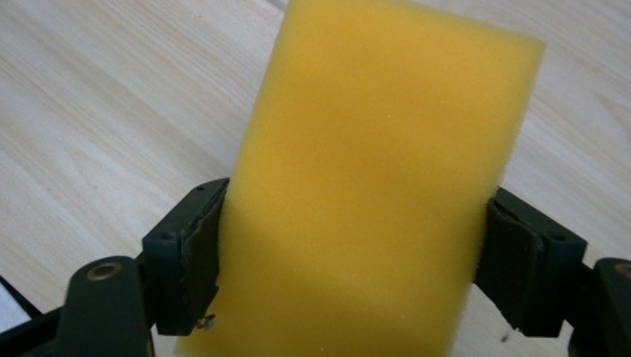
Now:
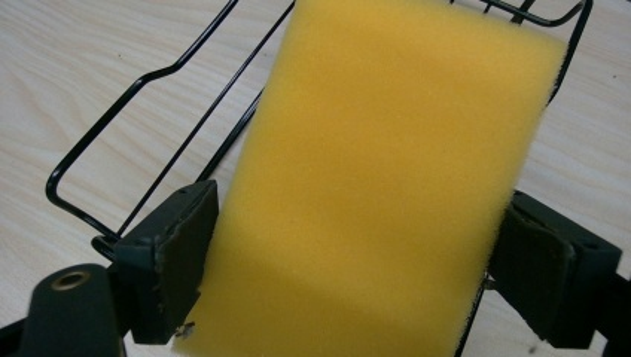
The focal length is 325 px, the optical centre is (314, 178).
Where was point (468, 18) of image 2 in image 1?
moved
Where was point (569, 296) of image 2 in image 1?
on the gripper
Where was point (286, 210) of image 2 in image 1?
moved
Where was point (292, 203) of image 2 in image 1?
moved
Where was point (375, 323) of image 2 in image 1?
moved
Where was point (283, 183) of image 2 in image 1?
moved
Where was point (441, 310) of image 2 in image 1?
moved
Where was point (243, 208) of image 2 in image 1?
moved
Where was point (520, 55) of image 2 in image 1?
moved
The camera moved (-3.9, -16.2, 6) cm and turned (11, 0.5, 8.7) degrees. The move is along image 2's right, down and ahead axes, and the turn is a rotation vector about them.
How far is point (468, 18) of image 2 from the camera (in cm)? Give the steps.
Match in image 1: it moved, so can't triangulate
Estimated depth: about 7.8 cm
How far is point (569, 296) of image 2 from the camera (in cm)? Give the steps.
Match in image 1: it moves with the camera, so can't triangulate
Estimated depth: about 6.3 cm
